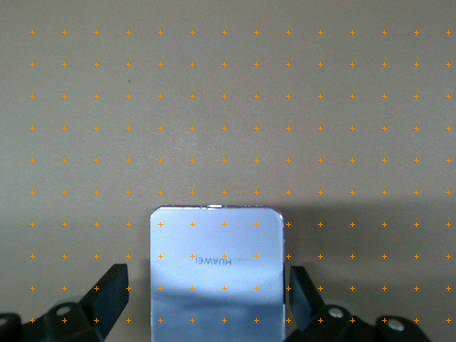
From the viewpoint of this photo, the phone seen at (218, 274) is fifteen centimetres away.
